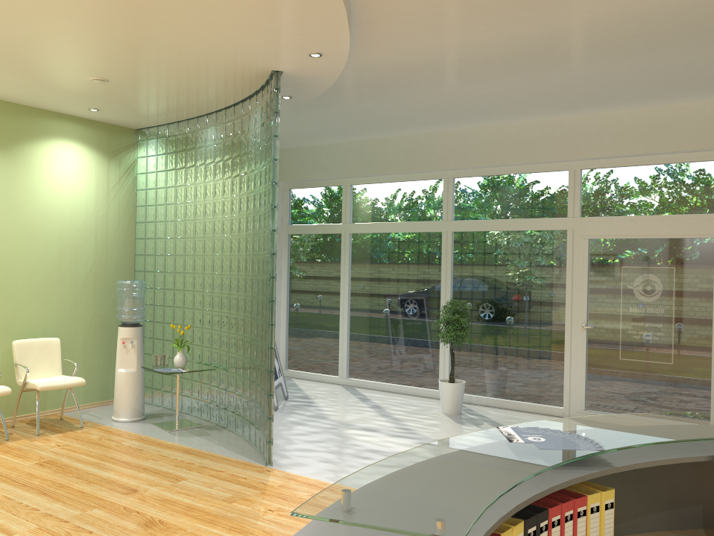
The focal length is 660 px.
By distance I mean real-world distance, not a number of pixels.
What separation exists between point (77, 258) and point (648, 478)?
6676mm

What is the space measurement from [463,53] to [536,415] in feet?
14.4

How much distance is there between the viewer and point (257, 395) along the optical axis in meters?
6.09

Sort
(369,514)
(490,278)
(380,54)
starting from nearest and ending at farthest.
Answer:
(369,514)
(380,54)
(490,278)

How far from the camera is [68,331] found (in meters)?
7.46

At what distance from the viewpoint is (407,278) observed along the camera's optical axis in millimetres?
9020

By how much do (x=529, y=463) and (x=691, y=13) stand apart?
3.97m

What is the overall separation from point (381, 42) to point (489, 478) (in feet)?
13.9

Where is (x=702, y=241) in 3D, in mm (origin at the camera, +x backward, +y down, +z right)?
(-6971, -282, 3636)

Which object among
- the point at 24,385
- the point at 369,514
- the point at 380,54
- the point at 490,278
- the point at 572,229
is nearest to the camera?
the point at 369,514

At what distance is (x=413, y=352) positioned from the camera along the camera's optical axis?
8.95m

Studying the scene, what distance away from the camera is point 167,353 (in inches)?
305

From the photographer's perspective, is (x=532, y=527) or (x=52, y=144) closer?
(x=532, y=527)

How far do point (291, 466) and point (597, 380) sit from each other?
3861 millimetres

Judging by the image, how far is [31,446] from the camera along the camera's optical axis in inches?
237

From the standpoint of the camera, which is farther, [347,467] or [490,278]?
[490,278]

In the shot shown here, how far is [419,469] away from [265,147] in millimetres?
4532

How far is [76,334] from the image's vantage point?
24.7ft

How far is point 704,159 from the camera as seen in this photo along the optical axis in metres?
6.95

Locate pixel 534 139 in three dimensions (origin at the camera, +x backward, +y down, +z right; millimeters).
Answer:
(-7892, -1537, 2110)

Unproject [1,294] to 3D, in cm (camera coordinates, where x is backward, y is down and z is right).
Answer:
(-684, 27, -368)

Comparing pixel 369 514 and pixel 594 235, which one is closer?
pixel 369 514

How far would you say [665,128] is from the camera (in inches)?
278
